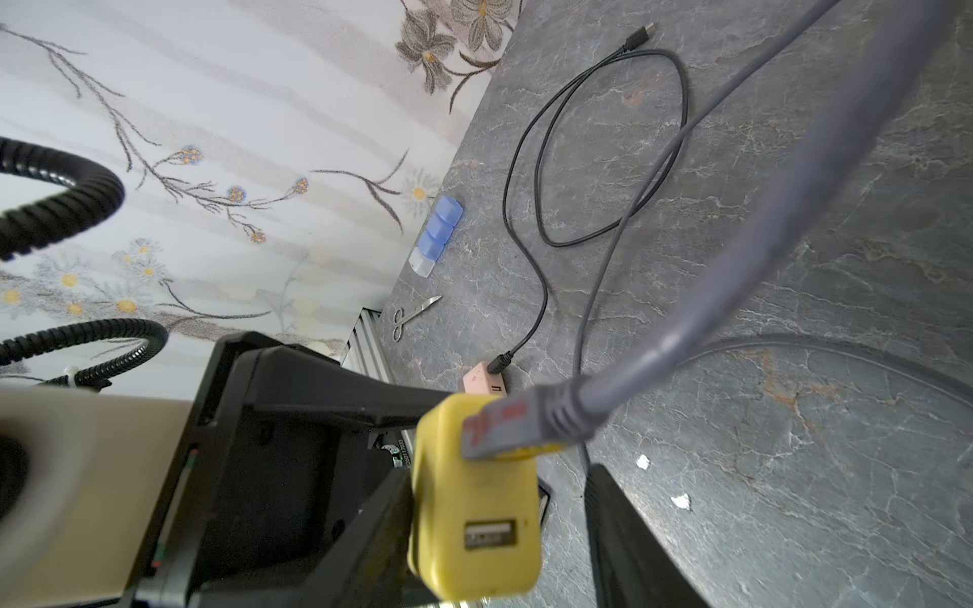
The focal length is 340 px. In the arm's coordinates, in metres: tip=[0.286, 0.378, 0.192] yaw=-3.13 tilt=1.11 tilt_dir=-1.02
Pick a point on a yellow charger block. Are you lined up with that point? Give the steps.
Yellow charger block: pixel (474, 543)
Spot straight below the gripper: (495, 490)
Gap right in the picture ≈ 0.002 m
Gap up in the picture ≈ -0.010 m
Picture right, in the arm's axes = (cos(yaw), sin(yaw)) = (cos(-3.13), sin(-3.13)) = (-1.000, -0.012)
Picture up, in the arm's axes = (-sin(yaw), cos(yaw)) = (0.012, -1.000)
Move = gap right · picture right + gap up · picture up = 0.002 · (-1.000, -0.012) + (-0.010) · (0.012, -1.000) = (-0.002, 0.010) m
Goal = tip + move = (0.286, 0.378) + (-0.002, 0.010) = (0.284, 0.388) m
Distance to move = √((-0.002)² + 0.010²) = 0.010 m
Lined up (within 0.02 m)? 0.010 < 0.02, so yes
